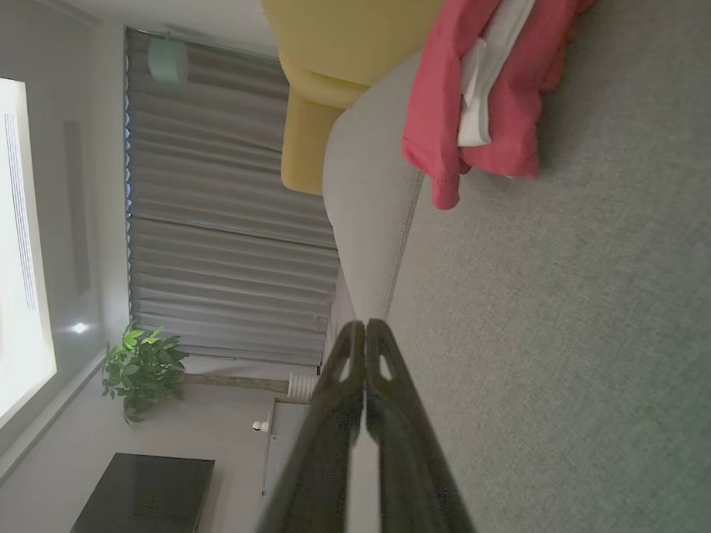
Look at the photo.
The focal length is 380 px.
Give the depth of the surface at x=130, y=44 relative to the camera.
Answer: Around 317.8 centimeters.
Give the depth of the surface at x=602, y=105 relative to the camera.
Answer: Around 16.4 centimeters.
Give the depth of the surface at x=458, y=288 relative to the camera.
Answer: Around 25.7 centimeters.
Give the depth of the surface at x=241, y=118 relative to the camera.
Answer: Around 345.4 centimeters.
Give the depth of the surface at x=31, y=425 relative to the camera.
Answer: Around 283.0 centimeters.
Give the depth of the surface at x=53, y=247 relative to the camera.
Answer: Around 301.8 centimeters.
